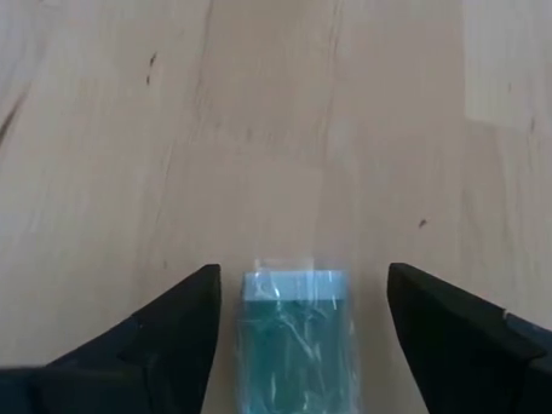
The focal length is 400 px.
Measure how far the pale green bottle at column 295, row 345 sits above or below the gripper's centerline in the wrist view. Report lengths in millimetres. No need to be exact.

down by 15 mm

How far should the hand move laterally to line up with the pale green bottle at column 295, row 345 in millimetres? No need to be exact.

left by 3 mm

